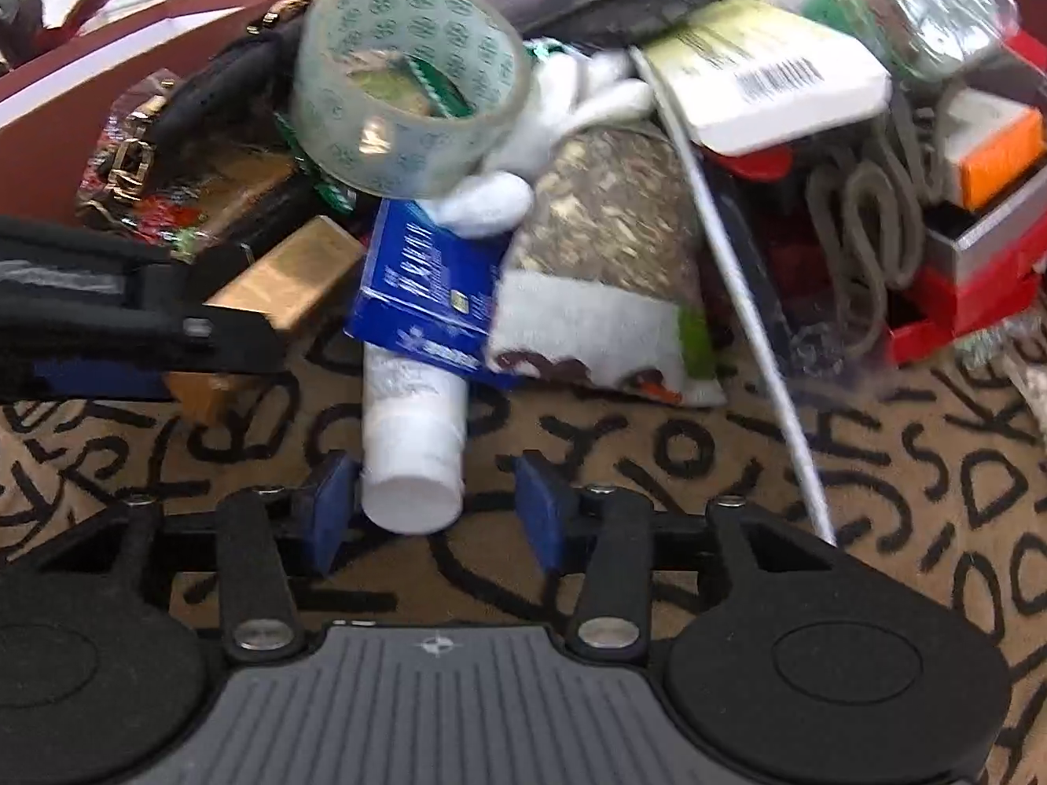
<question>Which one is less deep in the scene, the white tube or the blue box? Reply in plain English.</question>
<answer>The white tube is the nearer one.</answer>
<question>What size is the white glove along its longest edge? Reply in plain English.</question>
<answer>Looks like 39 millimeters.</answer>
